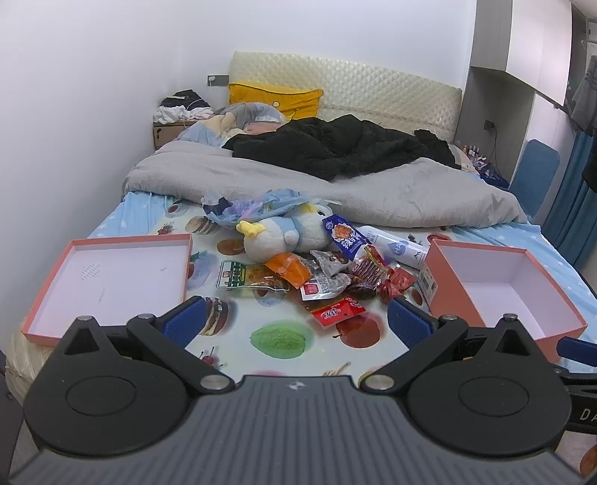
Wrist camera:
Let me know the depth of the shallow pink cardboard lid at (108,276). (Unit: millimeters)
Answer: 507 mm.
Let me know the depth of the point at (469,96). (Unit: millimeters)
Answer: 1764 mm.
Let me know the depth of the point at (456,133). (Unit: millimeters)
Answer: 1942 mm.
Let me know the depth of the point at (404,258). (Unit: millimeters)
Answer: 642 mm.
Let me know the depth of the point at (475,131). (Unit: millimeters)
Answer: 1913 mm.
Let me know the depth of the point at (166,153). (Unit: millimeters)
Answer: 913 mm.
